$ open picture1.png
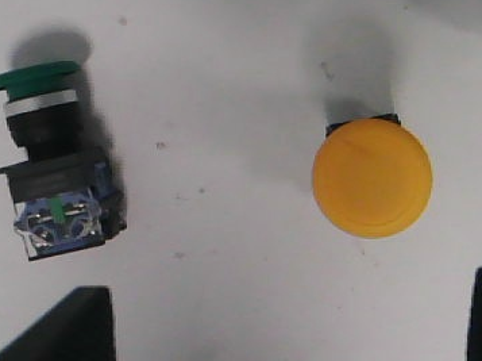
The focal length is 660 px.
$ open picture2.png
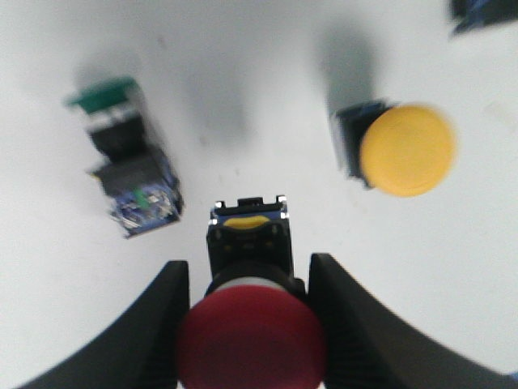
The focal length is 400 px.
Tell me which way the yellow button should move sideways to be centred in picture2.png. left
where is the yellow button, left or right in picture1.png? right
